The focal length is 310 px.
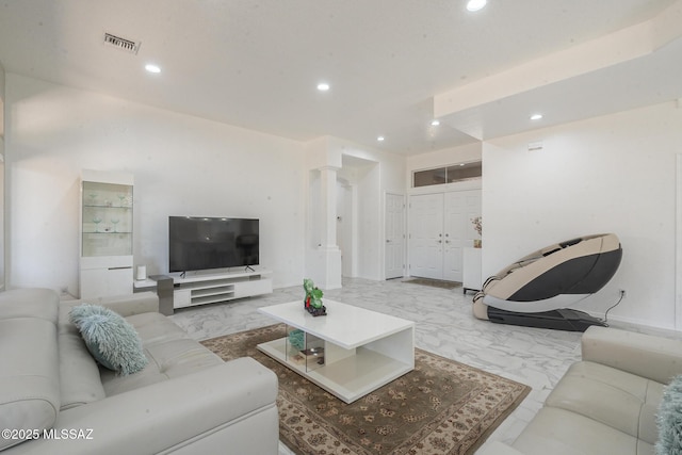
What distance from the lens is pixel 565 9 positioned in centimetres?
232

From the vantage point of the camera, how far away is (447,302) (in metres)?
4.70

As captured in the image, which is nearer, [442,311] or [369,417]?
[369,417]

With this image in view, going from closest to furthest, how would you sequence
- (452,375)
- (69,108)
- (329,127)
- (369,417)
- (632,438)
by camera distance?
(632,438) < (369,417) < (452,375) < (69,108) < (329,127)

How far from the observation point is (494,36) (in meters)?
2.66

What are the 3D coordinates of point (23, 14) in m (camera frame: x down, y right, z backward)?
(-1.66, -2.47, -2.43)

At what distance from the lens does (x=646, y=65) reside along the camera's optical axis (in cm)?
267

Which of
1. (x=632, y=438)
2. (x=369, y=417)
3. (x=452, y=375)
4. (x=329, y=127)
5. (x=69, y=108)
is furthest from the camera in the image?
(x=329, y=127)

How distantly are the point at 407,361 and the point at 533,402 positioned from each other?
33.1 inches

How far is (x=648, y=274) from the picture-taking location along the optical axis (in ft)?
11.9

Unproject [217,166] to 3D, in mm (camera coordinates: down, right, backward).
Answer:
(-952, -1930, -4902)

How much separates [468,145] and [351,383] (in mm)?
5428

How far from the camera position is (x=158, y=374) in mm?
1526

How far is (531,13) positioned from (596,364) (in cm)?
245

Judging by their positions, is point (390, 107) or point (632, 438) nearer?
point (632, 438)

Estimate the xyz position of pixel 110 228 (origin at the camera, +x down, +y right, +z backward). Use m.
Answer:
(0.01, -2.84, -3.84)

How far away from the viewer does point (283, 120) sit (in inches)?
188

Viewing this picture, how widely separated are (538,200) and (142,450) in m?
5.01

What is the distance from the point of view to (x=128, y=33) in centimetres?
264

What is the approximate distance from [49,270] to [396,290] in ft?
15.9

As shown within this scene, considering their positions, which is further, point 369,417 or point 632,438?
point 369,417

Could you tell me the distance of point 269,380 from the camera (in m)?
1.14

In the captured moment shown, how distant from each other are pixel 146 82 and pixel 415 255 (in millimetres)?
5817
